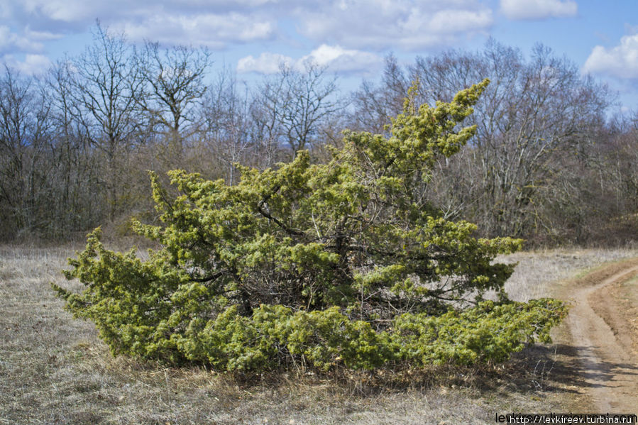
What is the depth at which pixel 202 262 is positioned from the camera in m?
8.02

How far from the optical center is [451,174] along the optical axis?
27.6 meters

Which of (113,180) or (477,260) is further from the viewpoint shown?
(113,180)

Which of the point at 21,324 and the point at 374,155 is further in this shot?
the point at 21,324

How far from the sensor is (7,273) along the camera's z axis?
14.7 m

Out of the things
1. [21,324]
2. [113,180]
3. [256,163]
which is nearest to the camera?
[21,324]

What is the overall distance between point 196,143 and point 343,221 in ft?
61.2

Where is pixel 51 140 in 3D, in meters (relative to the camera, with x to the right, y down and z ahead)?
(-14.50, -3.92, 29.48)

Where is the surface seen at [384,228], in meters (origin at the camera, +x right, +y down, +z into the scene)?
(0.96, 0.23, 7.97)

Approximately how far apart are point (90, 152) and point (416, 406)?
2875 cm

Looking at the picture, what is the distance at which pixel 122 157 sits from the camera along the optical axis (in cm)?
2764

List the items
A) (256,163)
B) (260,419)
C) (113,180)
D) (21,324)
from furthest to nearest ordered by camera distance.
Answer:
(113,180) > (256,163) > (21,324) > (260,419)

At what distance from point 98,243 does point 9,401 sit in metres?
2.25

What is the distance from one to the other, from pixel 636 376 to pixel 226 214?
20.2 feet

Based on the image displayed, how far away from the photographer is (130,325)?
23.7 ft

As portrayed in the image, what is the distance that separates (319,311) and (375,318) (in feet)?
2.58

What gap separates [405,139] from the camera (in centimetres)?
805

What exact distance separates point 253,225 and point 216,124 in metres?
21.0

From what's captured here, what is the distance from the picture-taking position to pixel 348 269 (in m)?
8.08

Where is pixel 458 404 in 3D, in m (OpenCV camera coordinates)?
(1.67, 2.28, 6.49)

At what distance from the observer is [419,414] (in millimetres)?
6191

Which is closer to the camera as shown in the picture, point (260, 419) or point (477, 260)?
point (260, 419)

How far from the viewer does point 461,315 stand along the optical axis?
23.8 feet
